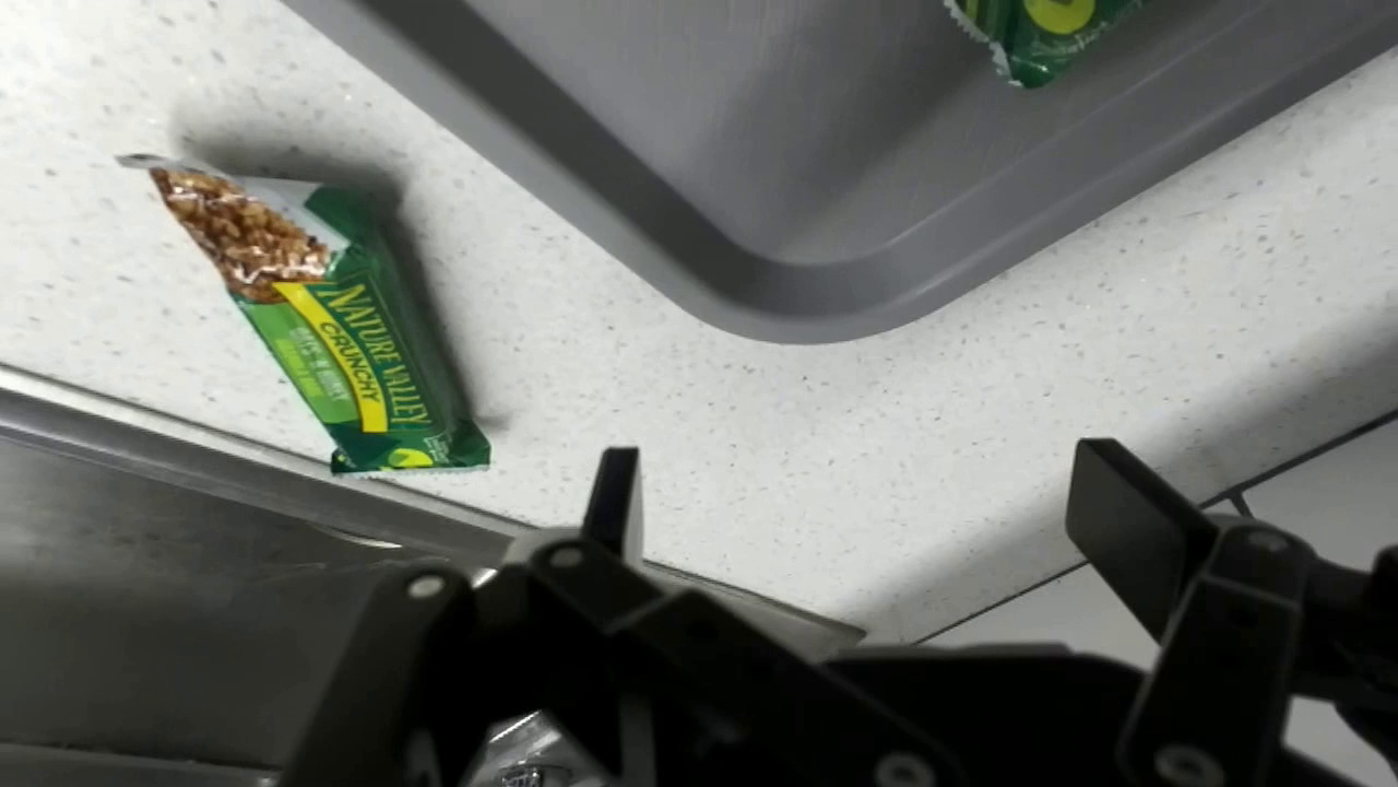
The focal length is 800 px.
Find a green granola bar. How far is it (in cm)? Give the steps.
Pixel: (365, 345)
Opposite edges: (262, 340), (392, 248)
Size in the image = √((392 - 262)² + (340 - 248)²) = 159 px
True size ≈ 4.6 cm
Depth = focal length × true size / size in the image = 800 × 4.6 / 159 = 23.1 cm
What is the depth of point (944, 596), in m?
0.436
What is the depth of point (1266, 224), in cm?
25.0
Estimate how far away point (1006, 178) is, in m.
0.223
